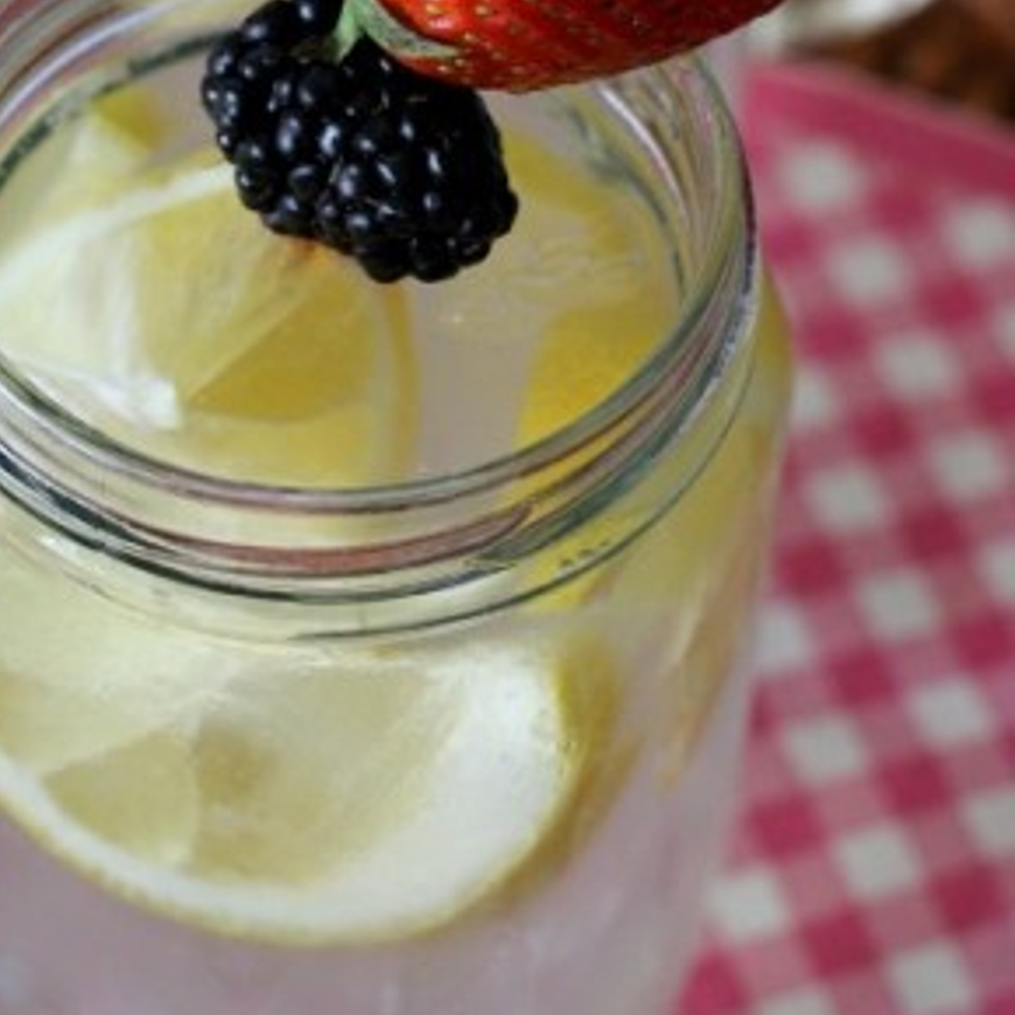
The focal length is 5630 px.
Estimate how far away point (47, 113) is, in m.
0.499
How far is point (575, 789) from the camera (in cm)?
47.0
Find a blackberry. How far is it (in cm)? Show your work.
Pixel: (355, 145)
Endpoints: (218, 43), (491, 243)
Apparent span = √((491 - 218)² + (243 - 43)²) = 338 px
True span ≈ 2.7 cm
Depth = focal length · true span / apparent span = 5630 · 2.7 / 338 = 45.0 cm
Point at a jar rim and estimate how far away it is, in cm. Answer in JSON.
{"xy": [187, 495], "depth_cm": 44.3}
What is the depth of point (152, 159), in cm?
49.5
